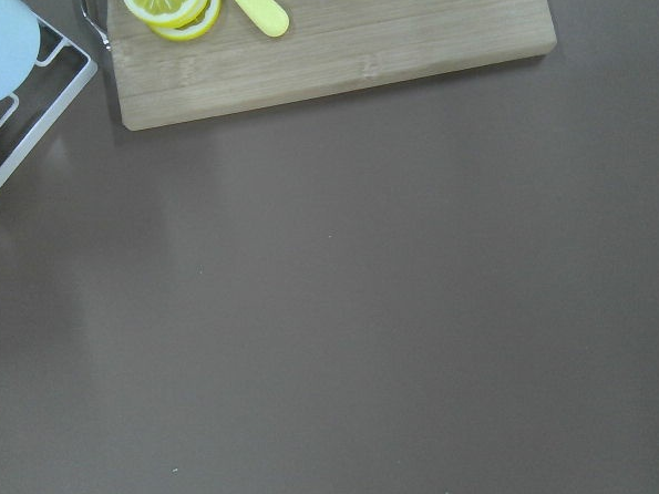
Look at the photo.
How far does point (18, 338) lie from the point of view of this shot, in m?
0.369 m, roughly.
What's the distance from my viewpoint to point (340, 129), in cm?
Roughly 39.2 cm.
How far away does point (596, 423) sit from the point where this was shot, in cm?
38.0 cm from the camera.
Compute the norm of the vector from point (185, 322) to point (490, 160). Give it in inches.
Straight line: 10.2 in.
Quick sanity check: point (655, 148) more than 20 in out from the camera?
no
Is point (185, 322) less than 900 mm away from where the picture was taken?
yes
